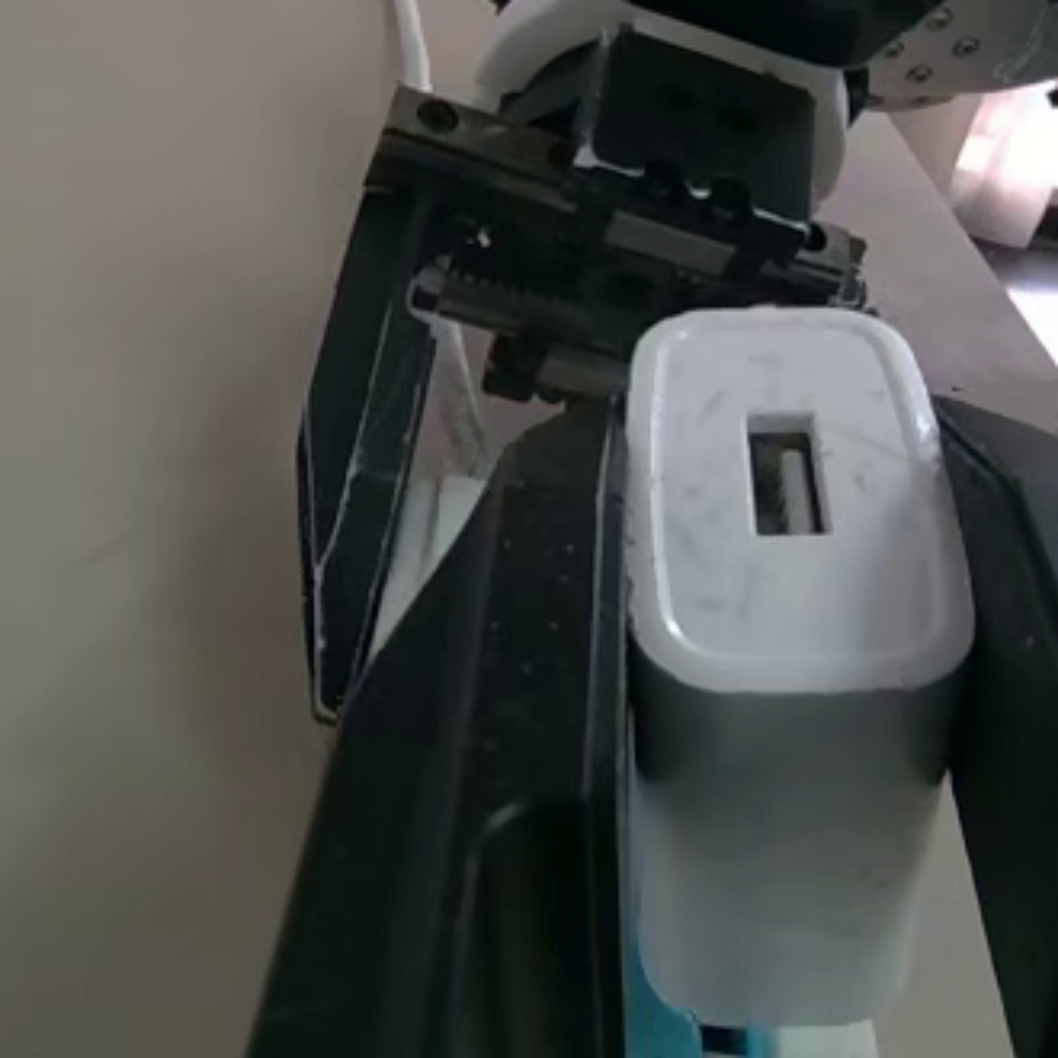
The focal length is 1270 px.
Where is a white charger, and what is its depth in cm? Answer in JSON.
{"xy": [790, 524], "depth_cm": 8.5}
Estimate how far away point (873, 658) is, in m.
0.07
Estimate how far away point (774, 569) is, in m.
0.08
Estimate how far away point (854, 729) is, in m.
0.08
